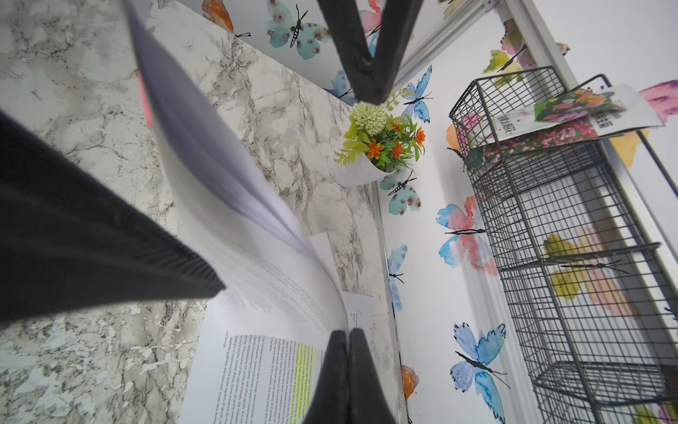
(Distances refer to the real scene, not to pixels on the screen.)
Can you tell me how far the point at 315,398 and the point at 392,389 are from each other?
0.491 meters

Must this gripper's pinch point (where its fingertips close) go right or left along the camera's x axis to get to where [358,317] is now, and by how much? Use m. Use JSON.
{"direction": "right", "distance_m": 0.033}

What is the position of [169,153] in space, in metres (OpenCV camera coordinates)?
(-0.056, -0.017, 0.077)

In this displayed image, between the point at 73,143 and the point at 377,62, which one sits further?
the point at 73,143

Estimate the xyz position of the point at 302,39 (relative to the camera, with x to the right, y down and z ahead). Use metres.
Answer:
(-0.091, -0.375, 0.555)

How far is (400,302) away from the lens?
1.751ft

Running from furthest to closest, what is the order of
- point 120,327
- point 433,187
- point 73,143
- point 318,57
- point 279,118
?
1. point 318,57
2. point 433,187
3. point 279,118
4. point 73,143
5. point 120,327

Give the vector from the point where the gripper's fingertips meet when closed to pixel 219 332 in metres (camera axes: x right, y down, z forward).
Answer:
(-0.157, 0.096, 0.209)

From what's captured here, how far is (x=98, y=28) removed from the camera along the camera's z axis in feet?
1.059

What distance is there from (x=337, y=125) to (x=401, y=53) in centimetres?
53.8

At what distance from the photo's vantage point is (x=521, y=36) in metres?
0.434

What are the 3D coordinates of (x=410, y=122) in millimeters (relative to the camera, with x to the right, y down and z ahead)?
(124, -145, 420)

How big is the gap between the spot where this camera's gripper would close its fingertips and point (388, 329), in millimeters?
452

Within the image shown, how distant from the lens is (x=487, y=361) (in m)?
0.401

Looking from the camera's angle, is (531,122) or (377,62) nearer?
(377,62)

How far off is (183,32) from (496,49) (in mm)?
577

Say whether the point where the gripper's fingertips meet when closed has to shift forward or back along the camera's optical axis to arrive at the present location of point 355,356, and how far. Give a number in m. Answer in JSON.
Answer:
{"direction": "back", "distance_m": 0.017}

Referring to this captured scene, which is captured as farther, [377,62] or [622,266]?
[622,266]

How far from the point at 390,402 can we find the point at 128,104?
2.014 feet

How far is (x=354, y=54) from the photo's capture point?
0.265 ft

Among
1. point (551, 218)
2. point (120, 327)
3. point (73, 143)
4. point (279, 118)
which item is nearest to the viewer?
point (120, 327)

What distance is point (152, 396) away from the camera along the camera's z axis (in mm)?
250

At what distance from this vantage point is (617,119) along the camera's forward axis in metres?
0.246

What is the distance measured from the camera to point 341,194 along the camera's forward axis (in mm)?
527

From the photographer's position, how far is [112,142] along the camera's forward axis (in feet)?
0.963

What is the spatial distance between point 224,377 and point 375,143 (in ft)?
1.260

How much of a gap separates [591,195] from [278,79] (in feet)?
1.851
